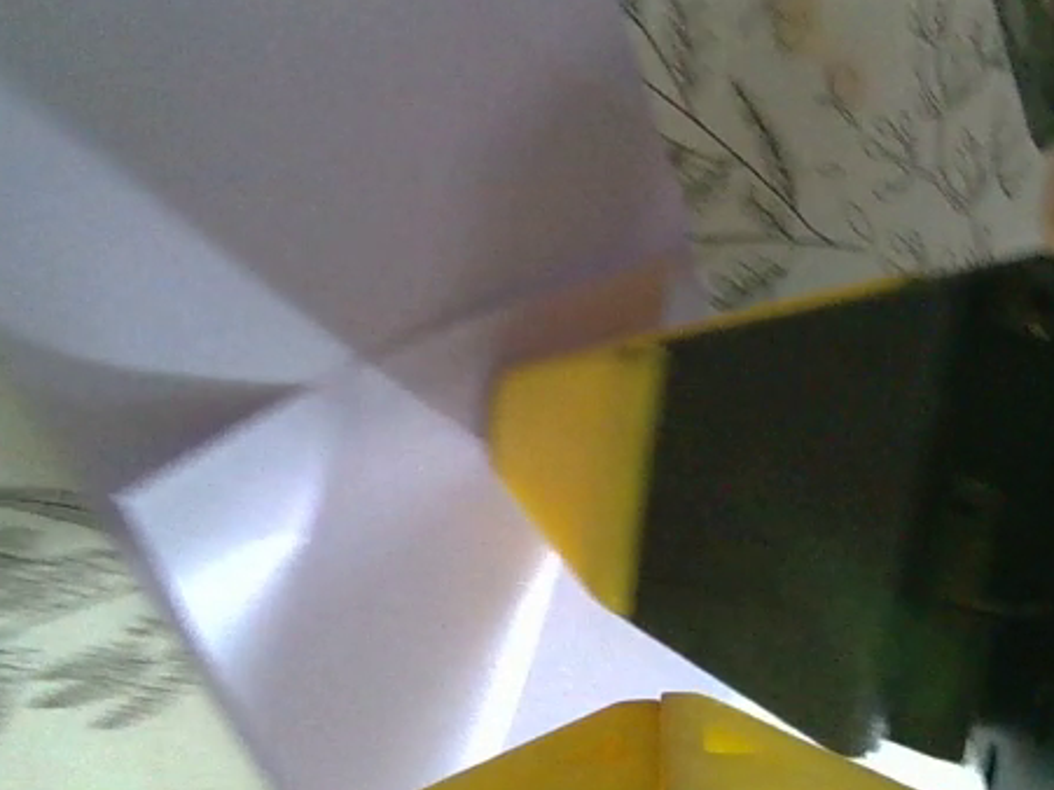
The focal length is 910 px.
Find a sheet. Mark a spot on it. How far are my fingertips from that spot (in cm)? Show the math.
Where the fingertips would meet: pixel (663, 743), depth ≈ 9.4 cm
Sheet: pixel (337, 176), depth ≈ 12.2 cm
Ahead = object depth − fingertip depth = 12.2 − 9.4 = 2.8 cm
Right of the fingertips ≈ -4.3 cm
Down from the fingertips ≈ -6.6 cm
Straight-line distance = √(ahead² + right² + down²) = √(2.8² + (-4.3)² + (-6.6)²) = 8.4 cm
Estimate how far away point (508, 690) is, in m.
0.152
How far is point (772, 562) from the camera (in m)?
0.108
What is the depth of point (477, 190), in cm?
13.4
